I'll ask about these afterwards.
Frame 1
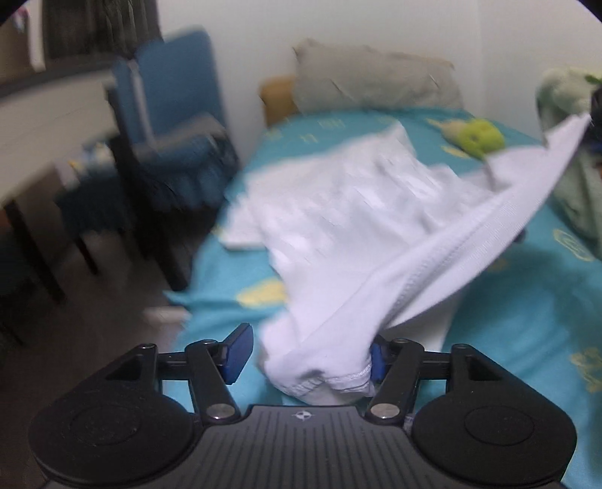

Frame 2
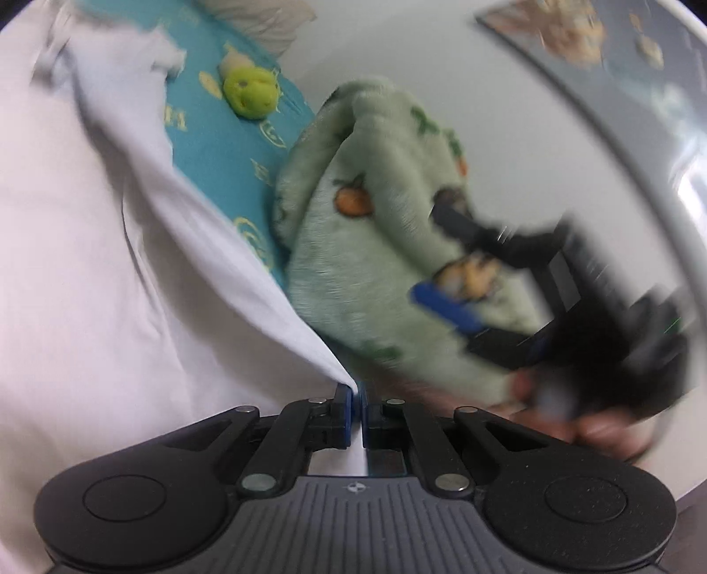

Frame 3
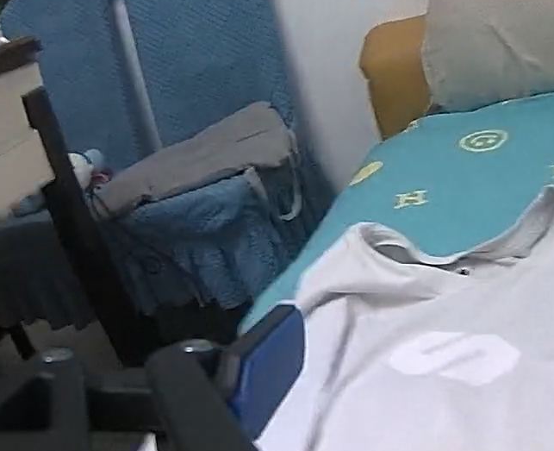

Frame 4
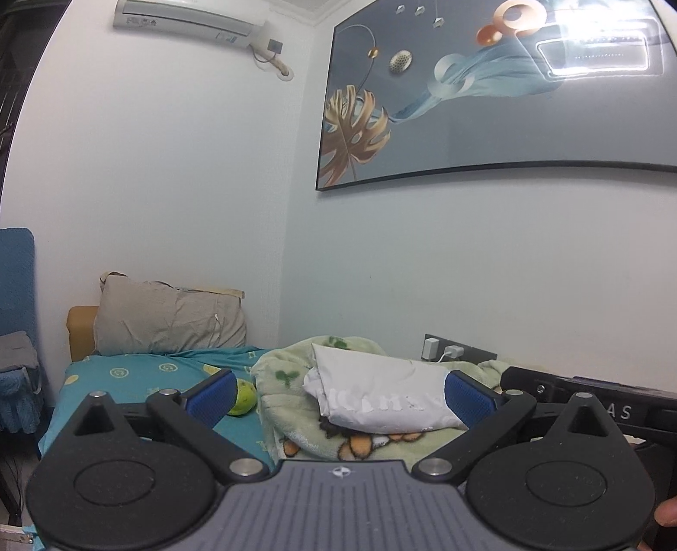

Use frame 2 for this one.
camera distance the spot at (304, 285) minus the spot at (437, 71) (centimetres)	-54.9
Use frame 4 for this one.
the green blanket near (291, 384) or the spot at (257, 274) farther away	spot at (257, 274)
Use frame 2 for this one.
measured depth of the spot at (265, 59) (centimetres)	77.5
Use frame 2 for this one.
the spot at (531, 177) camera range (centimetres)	77.3
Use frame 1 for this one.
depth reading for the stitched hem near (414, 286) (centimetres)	13.2
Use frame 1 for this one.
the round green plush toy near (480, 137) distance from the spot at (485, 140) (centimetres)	1.5
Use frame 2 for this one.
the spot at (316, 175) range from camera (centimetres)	39.7
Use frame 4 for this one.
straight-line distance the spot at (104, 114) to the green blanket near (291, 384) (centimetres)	151.0
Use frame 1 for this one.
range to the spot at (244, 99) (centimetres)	109.7
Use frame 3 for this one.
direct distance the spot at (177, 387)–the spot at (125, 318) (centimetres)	93.3
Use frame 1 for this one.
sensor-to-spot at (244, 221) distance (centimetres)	33.7
